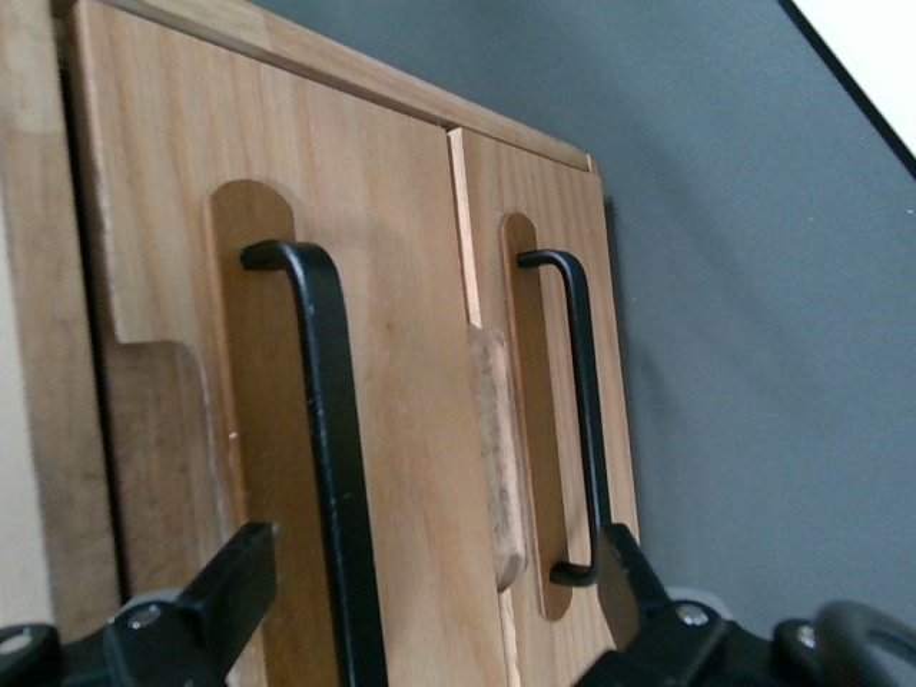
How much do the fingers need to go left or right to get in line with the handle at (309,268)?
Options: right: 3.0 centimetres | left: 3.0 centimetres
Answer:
left: 3.0 centimetres
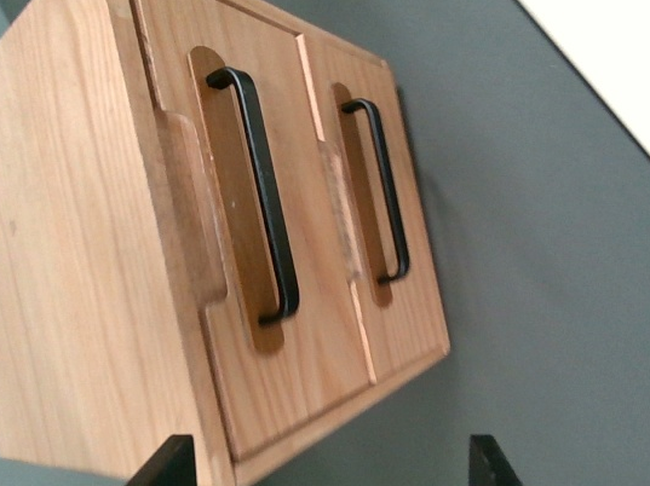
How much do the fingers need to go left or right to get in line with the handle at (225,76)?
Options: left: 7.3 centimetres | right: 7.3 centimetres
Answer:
left: 7.3 centimetres
